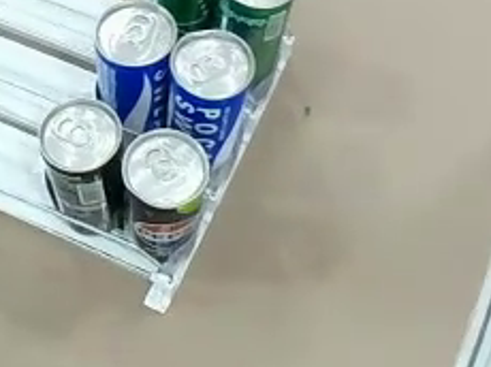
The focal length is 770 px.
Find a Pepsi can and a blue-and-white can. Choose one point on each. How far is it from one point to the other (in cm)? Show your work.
Pepsi can: pixel (137, 35), depth ≈ 46.4 cm
Blue-and-white can: pixel (214, 62), depth ≈ 45.8 cm
Offset across the image ≈ 5.1 cm
Depth offset = 46.4 − 45.8 = 0.6 cm
Distance = √(offset across the image² + depth offset²) = √(5.1² + 0.6²) = 5.1 cm
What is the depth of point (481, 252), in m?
0.578
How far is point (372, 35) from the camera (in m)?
0.632
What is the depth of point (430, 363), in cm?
55.2
